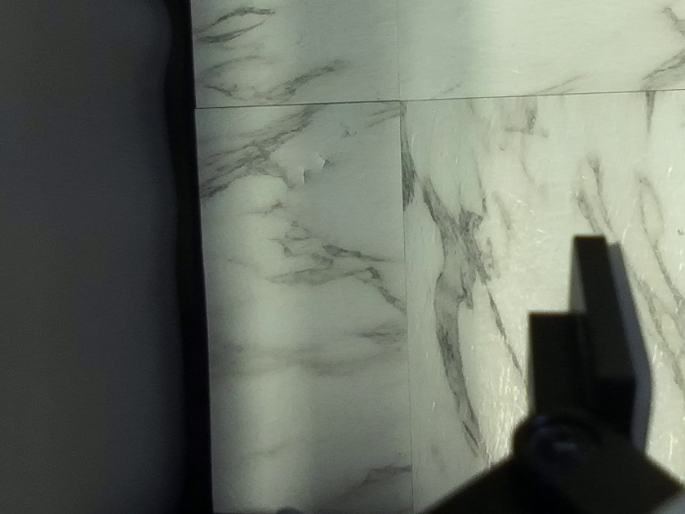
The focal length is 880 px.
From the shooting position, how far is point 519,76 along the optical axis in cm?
61.4

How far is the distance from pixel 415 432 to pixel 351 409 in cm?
5.2

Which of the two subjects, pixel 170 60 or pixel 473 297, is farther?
pixel 170 60

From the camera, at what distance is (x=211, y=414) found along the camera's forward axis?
0.702 meters

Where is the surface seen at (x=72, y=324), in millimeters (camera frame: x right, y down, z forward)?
(-167, 43, 597)

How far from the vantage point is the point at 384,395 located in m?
0.659

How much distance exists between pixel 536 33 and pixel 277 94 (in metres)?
0.195

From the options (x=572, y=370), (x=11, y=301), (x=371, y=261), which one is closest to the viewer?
(x=572, y=370)

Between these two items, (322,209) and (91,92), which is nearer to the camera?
(91,92)

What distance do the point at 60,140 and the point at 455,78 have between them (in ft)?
0.857

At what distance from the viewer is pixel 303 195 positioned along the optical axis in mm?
669

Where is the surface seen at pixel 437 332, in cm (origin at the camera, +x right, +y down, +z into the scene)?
(7.0, 5.6, 64.4)

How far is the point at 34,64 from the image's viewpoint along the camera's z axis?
56.6cm

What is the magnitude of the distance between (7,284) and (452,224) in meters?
0.285

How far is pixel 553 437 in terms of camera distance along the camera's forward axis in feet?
0.326

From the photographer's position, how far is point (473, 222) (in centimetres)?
63.1

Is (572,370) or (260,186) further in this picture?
(260,186)

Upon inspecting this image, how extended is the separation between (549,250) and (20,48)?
1.164 ft

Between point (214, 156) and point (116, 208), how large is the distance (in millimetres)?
85

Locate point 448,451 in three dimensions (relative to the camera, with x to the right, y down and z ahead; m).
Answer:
(0.079, 0.144, 0.647)

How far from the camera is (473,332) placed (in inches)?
25.04

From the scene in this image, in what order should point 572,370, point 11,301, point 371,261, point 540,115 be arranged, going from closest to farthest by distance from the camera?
point 572,370
point 11,301
point 540,115
point 371,261

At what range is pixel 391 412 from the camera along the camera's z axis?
659 millimetres
